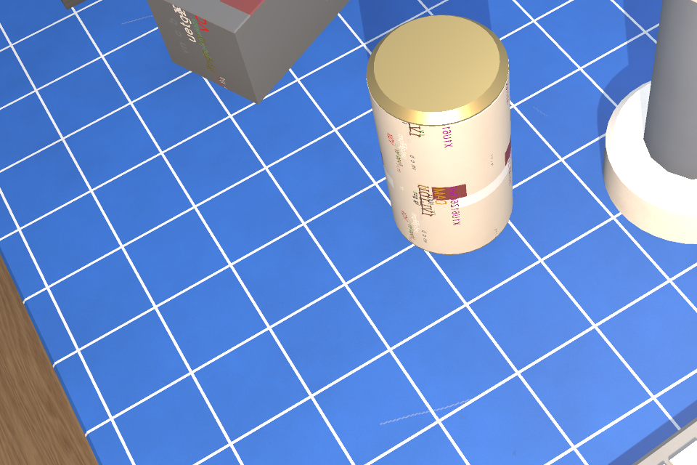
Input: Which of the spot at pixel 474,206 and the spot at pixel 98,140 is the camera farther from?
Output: the spot at pixel 98,140
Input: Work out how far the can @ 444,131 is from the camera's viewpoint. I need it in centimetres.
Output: 50.1cm
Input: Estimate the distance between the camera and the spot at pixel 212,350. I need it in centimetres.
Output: 58.7cm
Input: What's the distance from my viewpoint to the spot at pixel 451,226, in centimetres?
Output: 56.9cm
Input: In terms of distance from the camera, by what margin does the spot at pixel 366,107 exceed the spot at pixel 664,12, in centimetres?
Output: 16.7cm
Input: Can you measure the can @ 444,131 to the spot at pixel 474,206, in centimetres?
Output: 6.8cm
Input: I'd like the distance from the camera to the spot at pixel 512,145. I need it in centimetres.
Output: 63.0cm
